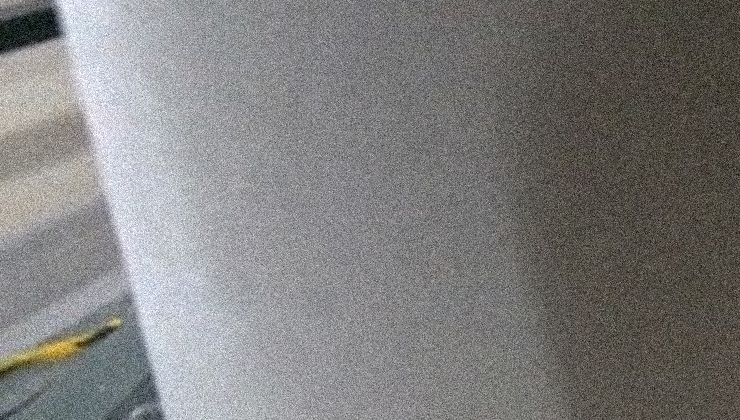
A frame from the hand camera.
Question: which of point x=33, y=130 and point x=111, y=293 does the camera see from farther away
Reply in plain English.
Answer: Of point x=33, y=130 and point x=111, y=293, the one farther from the camera is point x=111, y=293.

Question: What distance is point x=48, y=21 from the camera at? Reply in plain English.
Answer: Relative to the camera, point x=48, y=21 sits at a depth of 1.1 m.

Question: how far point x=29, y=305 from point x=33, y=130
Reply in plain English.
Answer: Point x=33, y=130 lies at a distance from point x=29, y=305 of about 0.4 m.

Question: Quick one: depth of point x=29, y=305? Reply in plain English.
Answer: Point x=29, y=305 is at a depth of 1.8 m.

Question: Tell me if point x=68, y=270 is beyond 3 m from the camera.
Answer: nope

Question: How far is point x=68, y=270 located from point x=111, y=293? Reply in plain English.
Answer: The direct distance between point x=68, y=270 and point x=111, y=293 works out to 0.1 m.

